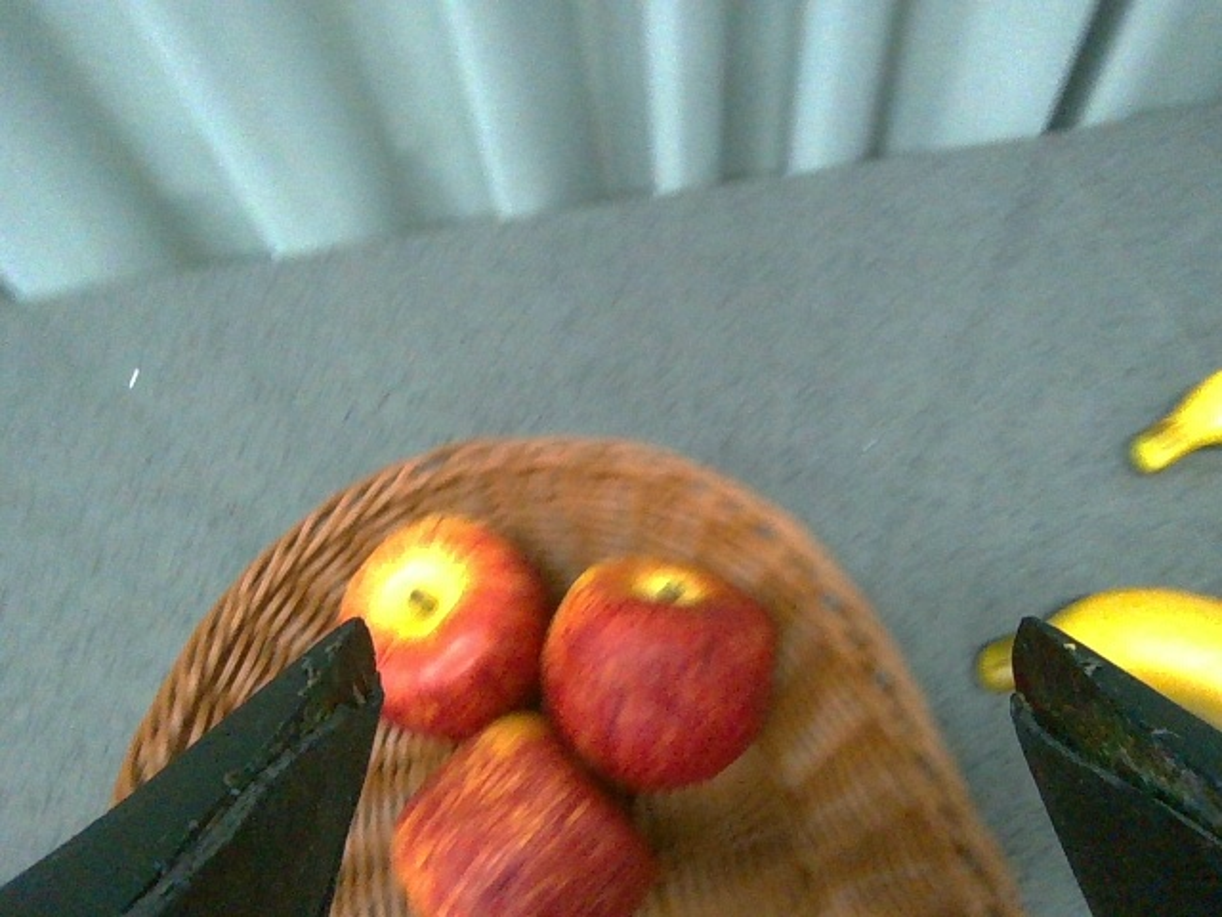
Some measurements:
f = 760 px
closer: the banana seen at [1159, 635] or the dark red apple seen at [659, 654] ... the dark red apple
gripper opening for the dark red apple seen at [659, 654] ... 7 centimetres
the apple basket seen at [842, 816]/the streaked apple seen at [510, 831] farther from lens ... the apple basket
